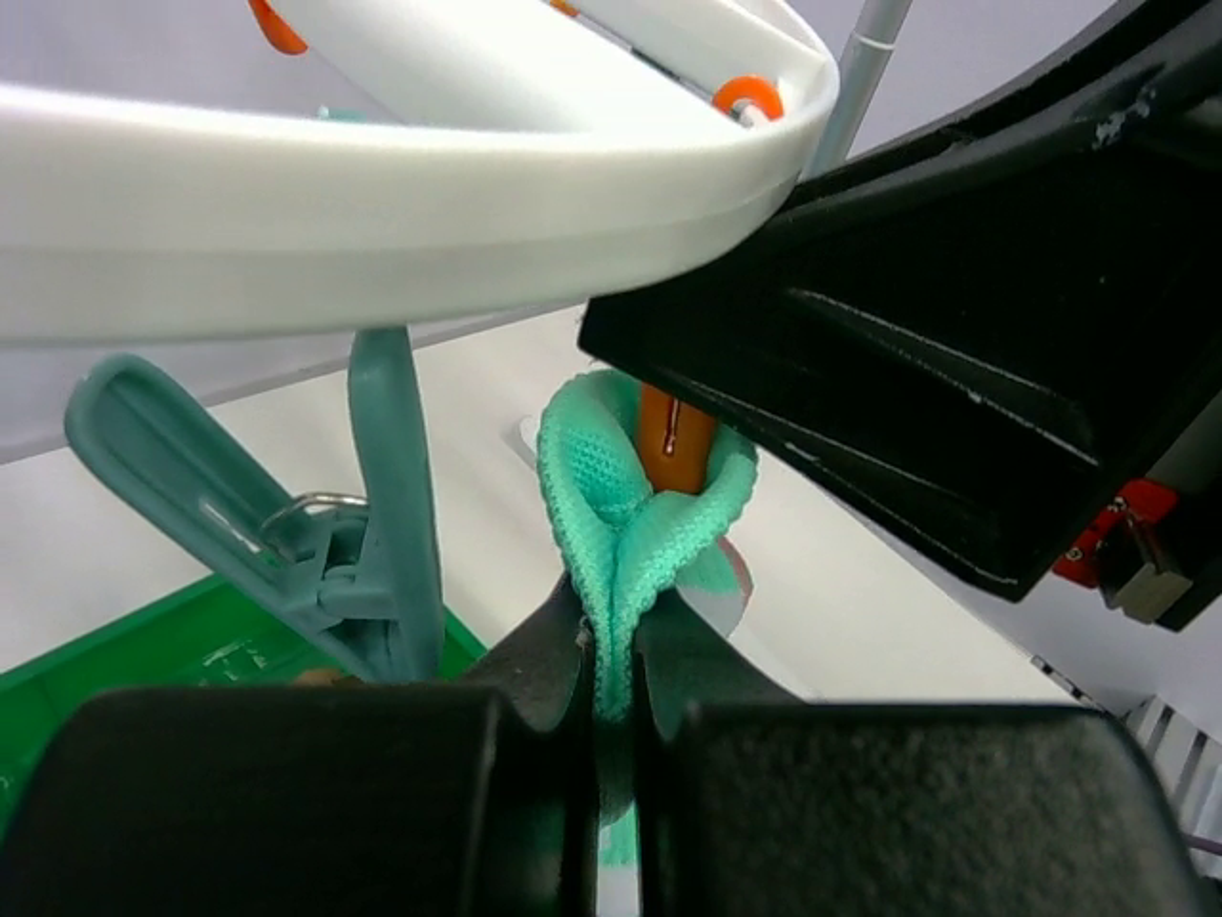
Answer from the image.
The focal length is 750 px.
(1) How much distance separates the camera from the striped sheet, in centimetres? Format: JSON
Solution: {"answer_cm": null}
